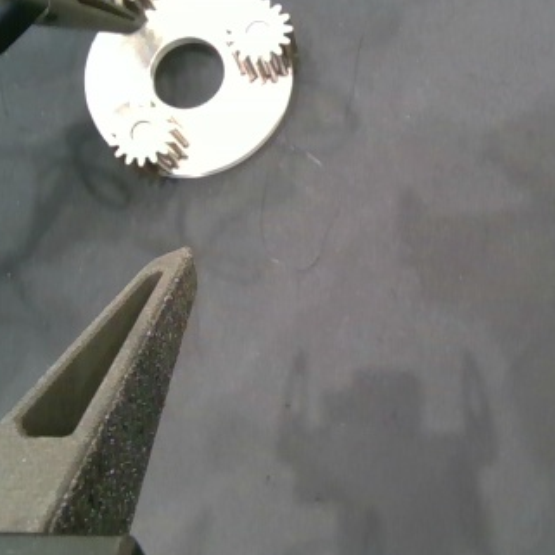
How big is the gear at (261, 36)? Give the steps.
Actual size ≈ 4.3 cm
Opposite edges: (250, 15), (281, 75)
Apparent size = √((281 − 250)² + (75 − 15)²) = 68 px
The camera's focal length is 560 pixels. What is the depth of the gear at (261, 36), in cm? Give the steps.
Distance from the camera = focal length × actual size ÷ apparent size = 560 × 4.3 ÷ 68 = 35.4 cm
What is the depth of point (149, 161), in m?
0.356
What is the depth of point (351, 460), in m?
0.342
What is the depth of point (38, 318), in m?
0.361
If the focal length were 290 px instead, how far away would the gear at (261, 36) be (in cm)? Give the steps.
Distance from the camera = focal length × actual size ÷ apparent size = 290 × 4.3 ÷ 68 = 18.3 cm
